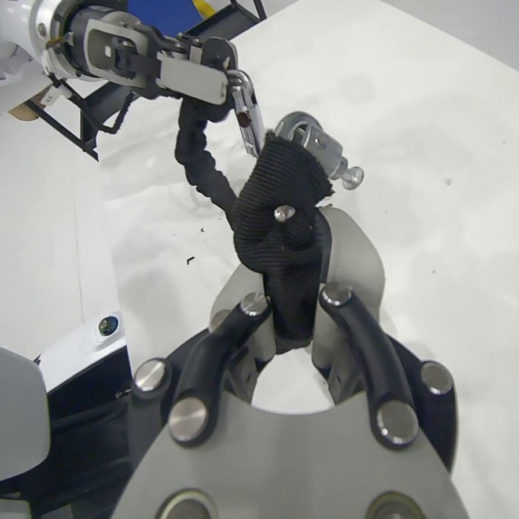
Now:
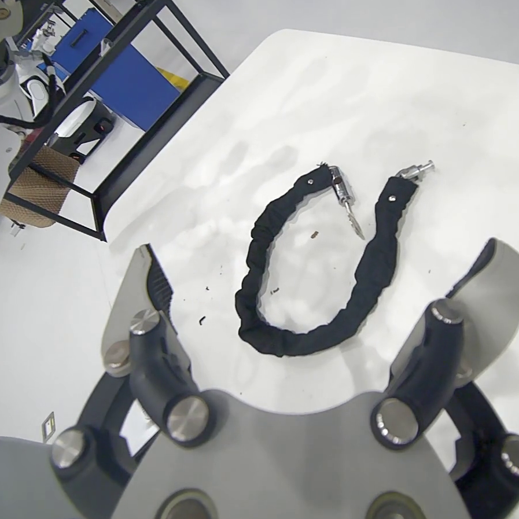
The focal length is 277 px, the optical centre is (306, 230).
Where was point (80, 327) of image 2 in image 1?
[41, 235]
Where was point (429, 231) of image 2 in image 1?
[441, 234]
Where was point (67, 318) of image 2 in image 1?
[29, 222]
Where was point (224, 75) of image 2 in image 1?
[261, 15]
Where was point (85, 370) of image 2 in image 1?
[38, 278]
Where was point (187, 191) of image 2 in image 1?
hidden
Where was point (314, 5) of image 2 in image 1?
out of view
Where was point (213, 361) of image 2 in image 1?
[194, 304]
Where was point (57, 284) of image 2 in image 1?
[24, 185]
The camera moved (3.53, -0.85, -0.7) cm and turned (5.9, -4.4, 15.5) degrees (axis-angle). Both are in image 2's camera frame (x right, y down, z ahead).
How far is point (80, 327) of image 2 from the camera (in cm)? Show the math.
In image 1: (41, 235)
Lens distortion: too large to triangulate
Estimated depth ≈ 164.1 cm
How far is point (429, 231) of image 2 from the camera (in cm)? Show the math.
In image 1: (441, 234)
Lens distortion: small
Corrected for the turn = (441, 234) rotated by (-5.9, 4.4, -15.5) degrees = (468, 222)
Disparity in x = 468 − 429 = 39 px
Pixels from centre = 468 − 306 = 162 px
Depth = (focal length × move right − pixels from centre × move ahead) ÷ disparity = (277 × 3.53 − 162 × (-0.7)) ÷ 39 = (977.81 − (-113.4)) ÷ 39 = 1091.21 ÷ 39 = 28.0 cm
